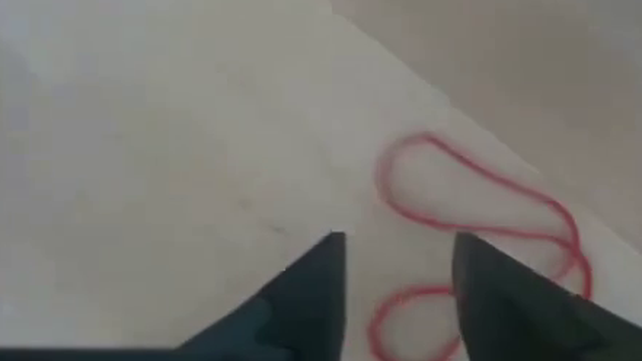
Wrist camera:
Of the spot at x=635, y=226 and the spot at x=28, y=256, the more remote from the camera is the spot at x=28, y=256.
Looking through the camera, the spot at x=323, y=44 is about 17.5 cm away.
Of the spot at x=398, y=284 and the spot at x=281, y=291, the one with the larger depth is the spot at x=398, y=284.
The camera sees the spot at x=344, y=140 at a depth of 16.9 cm.
